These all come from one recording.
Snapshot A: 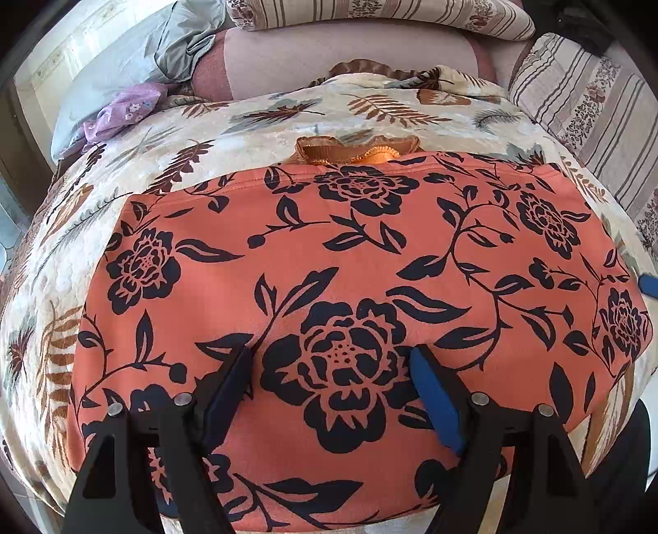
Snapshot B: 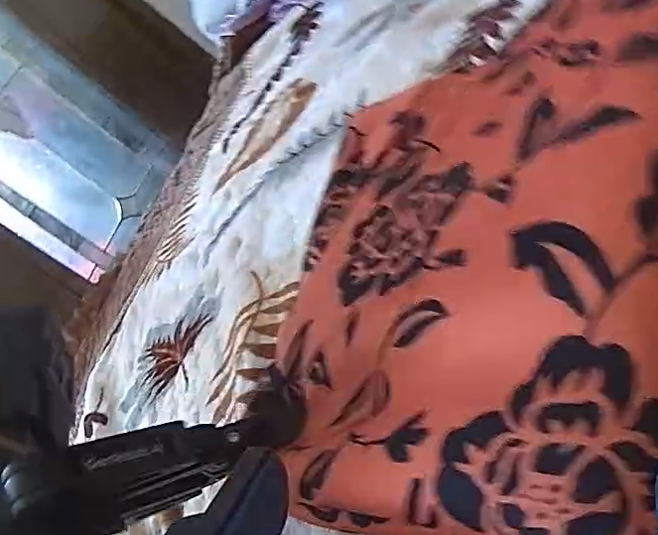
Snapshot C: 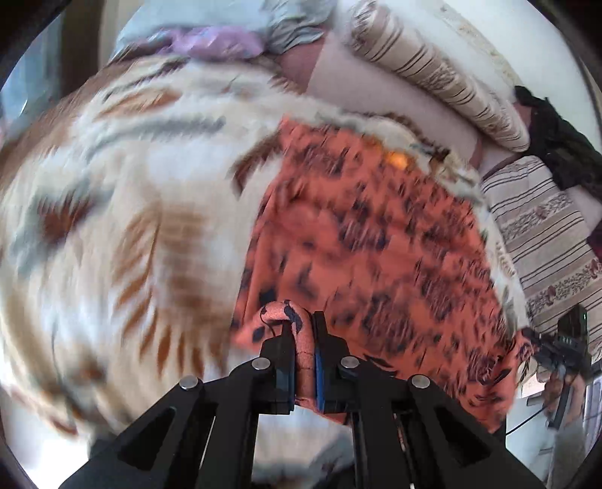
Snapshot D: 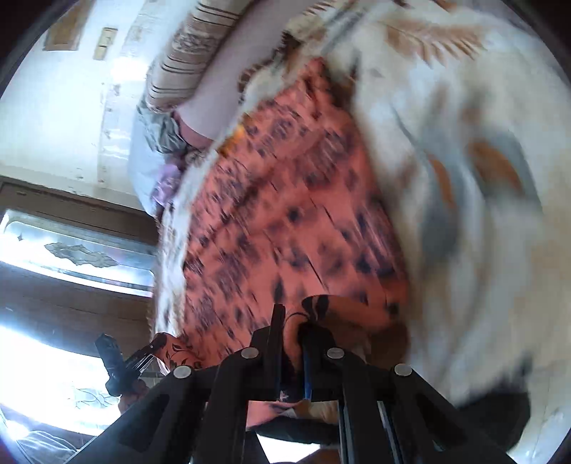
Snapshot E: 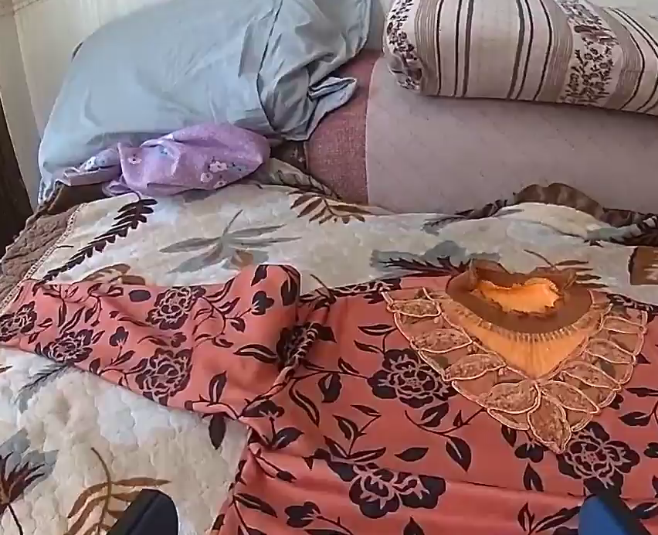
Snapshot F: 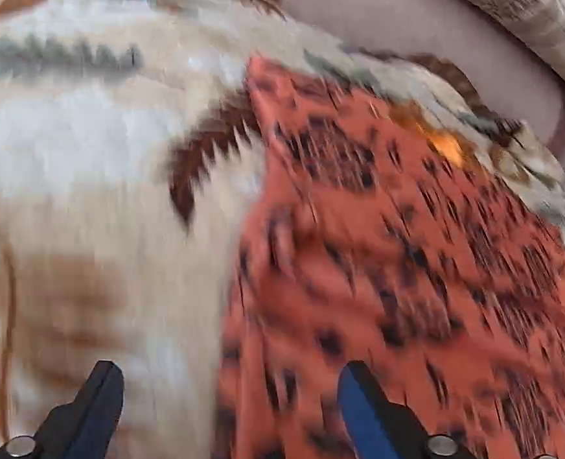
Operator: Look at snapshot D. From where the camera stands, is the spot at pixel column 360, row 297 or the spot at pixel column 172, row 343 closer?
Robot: the spot at pixel column 360, row 297
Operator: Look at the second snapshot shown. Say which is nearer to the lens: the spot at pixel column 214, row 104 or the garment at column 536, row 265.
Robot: the garment at column 536, row 265
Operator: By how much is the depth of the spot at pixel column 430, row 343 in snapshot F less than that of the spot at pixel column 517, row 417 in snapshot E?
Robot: 12 cm
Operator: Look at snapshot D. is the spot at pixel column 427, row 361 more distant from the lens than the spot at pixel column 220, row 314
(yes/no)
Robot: no
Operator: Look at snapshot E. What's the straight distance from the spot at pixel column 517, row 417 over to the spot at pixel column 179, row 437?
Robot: 27 cm
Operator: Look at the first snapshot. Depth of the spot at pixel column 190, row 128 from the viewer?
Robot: 33 cm
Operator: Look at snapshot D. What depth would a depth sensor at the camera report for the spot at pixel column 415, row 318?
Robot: 12 cm
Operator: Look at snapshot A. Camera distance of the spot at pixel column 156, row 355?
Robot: 11 cm
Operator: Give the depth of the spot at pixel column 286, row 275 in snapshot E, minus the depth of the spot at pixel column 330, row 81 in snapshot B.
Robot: -14 cm
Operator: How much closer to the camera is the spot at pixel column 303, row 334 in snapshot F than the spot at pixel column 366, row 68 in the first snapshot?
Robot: 19 cm
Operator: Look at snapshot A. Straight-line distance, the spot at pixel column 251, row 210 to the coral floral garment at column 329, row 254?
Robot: 7 cm
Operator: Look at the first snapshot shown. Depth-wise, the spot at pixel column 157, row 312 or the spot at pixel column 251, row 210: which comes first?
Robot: the spot at pixel column 157, row 312
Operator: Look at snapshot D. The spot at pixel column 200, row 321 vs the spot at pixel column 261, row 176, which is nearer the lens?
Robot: the spot at pixel column 261, row 176
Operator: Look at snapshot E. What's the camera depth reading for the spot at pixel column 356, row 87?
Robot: 70 cm
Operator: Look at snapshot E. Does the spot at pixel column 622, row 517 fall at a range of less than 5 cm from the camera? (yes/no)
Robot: no
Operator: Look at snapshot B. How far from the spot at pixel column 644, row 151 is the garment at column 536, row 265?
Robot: 5 cm
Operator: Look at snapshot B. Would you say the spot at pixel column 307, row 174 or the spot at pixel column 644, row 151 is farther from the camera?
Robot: the spot at pixel column 307, row 174
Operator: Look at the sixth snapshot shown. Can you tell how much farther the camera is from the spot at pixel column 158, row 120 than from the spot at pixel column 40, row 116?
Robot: 4 cm
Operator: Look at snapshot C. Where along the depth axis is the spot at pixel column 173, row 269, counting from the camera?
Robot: 17 cm
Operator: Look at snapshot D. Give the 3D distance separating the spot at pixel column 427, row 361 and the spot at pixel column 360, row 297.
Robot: 7 cm
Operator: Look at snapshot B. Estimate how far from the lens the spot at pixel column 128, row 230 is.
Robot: 119 cm
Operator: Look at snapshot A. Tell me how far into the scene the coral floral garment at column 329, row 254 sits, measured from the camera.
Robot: 13 cm
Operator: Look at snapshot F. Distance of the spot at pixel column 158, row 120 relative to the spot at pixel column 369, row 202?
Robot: 15 cm
